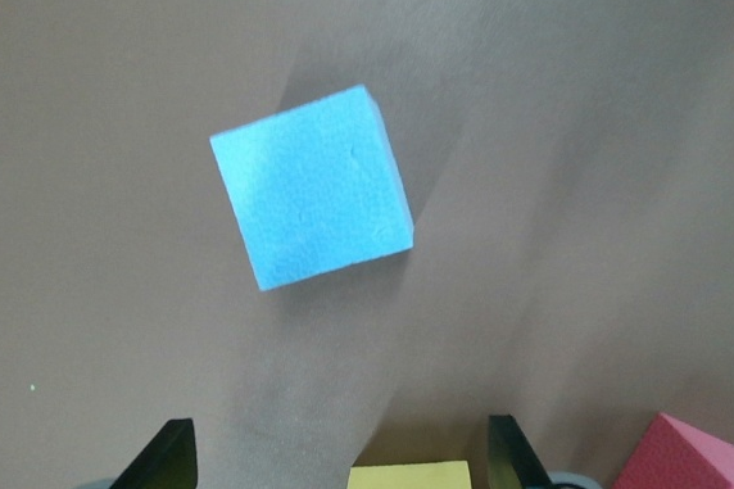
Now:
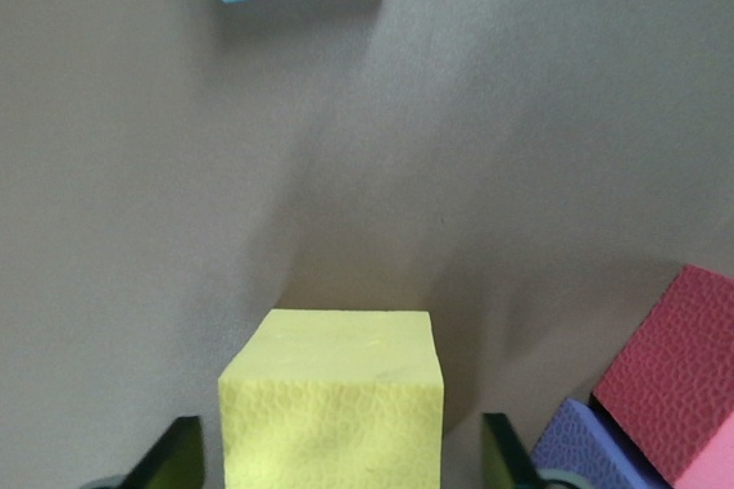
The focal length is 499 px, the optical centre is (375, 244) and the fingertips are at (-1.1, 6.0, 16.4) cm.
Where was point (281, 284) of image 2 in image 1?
[359, 449]
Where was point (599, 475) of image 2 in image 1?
out of view
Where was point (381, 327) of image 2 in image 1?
[434, 485]
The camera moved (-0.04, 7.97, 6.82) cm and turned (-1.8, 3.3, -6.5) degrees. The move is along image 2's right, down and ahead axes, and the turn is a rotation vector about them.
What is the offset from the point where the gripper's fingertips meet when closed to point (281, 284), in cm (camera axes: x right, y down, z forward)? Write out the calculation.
Match in image 1: (359, 449)
Lens distortion: small
Corrected for the turn = (359, 449) rotated by (1.8, -3.3, 6.5) degrees = (308, 427)
Shift in y = 427 - 284 = 143 px
Pixels from centre = 427 - 244 = 183 px
Depth = (focal length * move down - pixels from centre * move ahead) / shift = (499 * 7.97 - 183 * 6.82) / 143 = (3977.03 - 1248.06) / 143 = 2728.97 / 143 = 19.1 cm
Right of the camera = (x - centre x) * depth / focal length = (281 - 375) * 19.1 / 499 = -3.6 cm
Down from the camera = (y - centre y) * depth / focal length = (284 - 244) * 19.1 / 499 = 1.5 cm
Offset = (right, down, depth) - fingertips = (-3.6, 1.5, 19.1) - (-1.1, 6.0, 16.4) = (-2.5, -4.5, 2.7) cm
Between the fingers? no
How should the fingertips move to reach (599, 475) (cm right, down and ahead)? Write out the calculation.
Match in image 1: out of view, so can't triangulate
Depth by eye: about 15.1 cm
Right of the camera: about 6.9 cm
Down from the camera: about 7.1 cm
Offset = (right, down, depth) - fingertips = (6.9, 7.1, 15.1) - (-1.1, 6.0, 16.4) = (8.0, 1.1, -1.3) cm
Between the fingers? no
